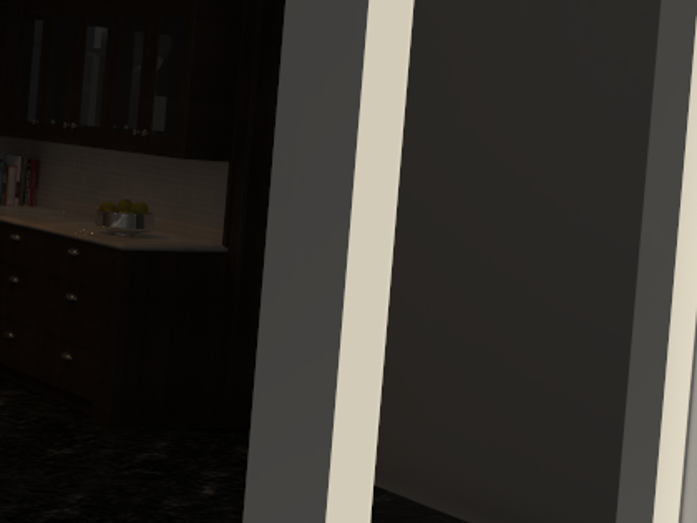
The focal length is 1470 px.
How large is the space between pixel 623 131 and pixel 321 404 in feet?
13.1

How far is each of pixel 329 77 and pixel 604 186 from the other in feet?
13.1

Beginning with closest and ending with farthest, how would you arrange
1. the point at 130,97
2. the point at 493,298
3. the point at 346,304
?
the point at 346,304
the point at 493,298
the point at 130,97

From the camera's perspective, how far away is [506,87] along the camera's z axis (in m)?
5.96

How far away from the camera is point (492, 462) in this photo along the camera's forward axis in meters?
6.02

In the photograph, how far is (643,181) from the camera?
5.43 m

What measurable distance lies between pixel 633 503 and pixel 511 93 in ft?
12.7

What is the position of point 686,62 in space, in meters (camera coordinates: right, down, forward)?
(0.48, -0.29, 2.13)

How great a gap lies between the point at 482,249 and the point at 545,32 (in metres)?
0.92

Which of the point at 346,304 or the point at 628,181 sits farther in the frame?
the point at 628,181

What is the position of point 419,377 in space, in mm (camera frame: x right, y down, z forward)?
(297, 492, 6365)

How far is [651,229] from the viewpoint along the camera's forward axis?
2177 mm

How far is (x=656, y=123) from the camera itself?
2.17 meters

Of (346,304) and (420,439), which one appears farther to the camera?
(420,439)

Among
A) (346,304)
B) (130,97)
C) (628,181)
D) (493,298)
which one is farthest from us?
(130,97)

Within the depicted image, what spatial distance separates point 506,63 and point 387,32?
4.38 m

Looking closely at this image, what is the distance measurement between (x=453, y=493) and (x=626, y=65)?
75.6 inches

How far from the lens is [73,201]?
8.74 m

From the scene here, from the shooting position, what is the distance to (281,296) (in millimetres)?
1749

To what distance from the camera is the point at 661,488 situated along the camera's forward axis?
2183mm

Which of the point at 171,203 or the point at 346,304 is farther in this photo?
the point at 171,203

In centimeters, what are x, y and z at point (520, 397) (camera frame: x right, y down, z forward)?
(67, 53, 590)

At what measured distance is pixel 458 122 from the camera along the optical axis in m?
6.17
